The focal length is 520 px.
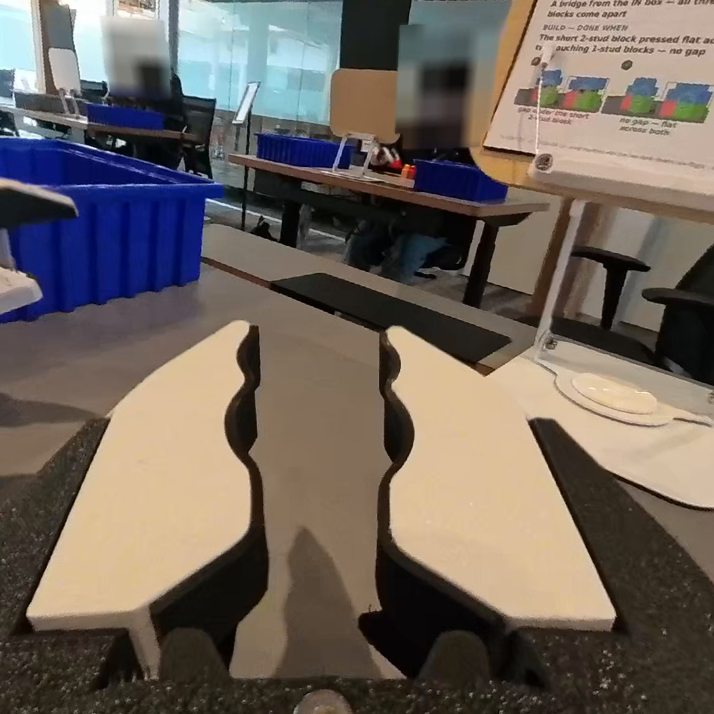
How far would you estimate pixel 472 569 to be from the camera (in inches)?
2.65

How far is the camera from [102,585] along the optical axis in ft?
0.20

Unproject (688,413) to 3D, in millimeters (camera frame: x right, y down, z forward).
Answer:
(249, 45, 410)

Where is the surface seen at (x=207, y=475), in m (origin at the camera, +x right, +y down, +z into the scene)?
(-0.024, 0.019, 0.079)

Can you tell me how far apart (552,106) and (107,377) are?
0.37 metres

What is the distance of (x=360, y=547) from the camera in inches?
9.09

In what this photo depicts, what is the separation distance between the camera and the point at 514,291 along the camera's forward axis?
4.06m

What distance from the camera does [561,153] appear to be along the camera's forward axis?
389mm

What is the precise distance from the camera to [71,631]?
57mm

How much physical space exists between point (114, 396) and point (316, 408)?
0.13 meters

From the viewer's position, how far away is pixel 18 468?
237 mm

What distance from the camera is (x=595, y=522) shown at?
0.07 m

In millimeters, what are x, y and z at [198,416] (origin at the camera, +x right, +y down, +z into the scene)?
(-29, 11, 91)

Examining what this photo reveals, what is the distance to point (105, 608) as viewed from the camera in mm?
60
